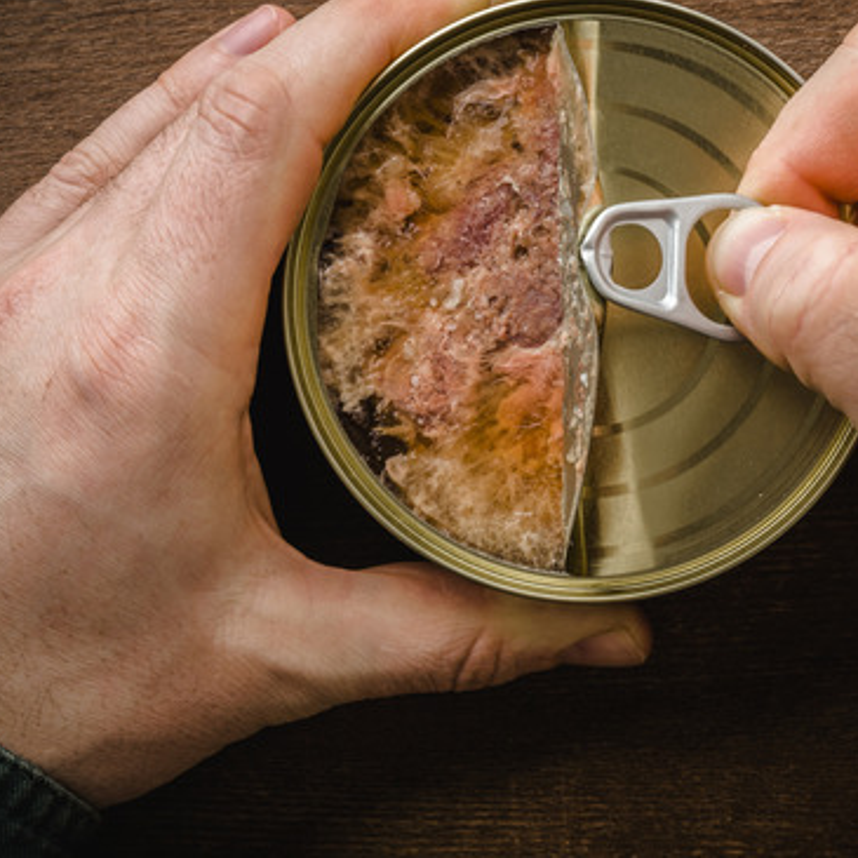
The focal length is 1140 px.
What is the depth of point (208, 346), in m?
0.18
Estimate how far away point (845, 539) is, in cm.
23.7
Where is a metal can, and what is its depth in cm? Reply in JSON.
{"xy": [654, 379], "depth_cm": 19.5}
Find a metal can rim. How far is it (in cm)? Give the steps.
Position in the image: (306, 311)
Edge pixels: (471, 15), (551, 598)
Span in the image = √((551 − 471)² + (598 − 15)²) = 588 px
Real span ≈ 9.4 cm
Distance from the camera = focal length × real span ÷ span in the image = 1140 × 9.4 ÷ 588 = 18.2 cm
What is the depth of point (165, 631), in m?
0.19
